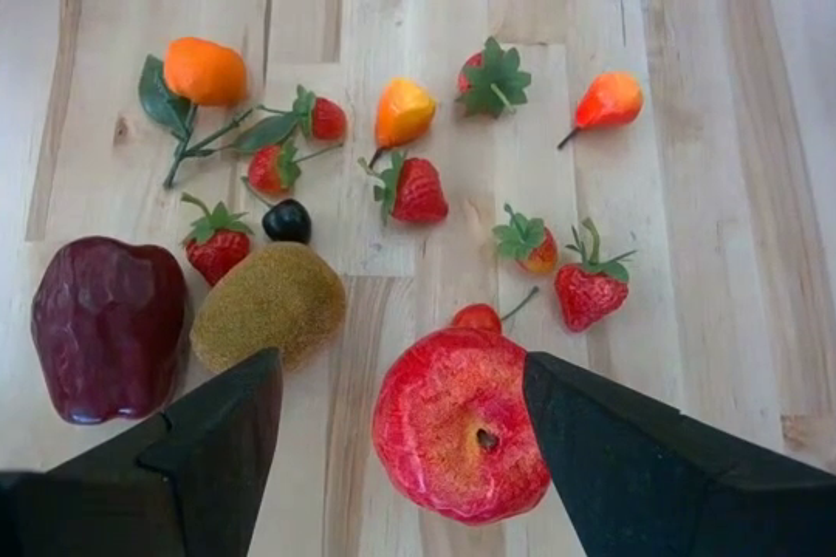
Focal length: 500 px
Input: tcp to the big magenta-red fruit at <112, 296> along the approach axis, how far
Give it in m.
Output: 0.10 meters
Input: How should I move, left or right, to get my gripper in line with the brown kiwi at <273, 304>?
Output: left
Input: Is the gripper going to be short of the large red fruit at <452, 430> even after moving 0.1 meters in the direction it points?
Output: nope
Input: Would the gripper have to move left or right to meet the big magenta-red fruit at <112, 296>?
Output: left
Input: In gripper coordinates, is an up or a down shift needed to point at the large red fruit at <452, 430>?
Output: down
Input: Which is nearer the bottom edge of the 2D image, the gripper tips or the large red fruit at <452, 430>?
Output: the large red fruit at <452, 430>
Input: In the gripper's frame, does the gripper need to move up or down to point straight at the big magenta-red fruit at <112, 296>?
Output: down
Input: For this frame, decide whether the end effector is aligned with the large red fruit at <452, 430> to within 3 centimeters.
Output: nope
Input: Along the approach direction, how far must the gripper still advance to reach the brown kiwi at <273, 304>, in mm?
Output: 100 millimeters
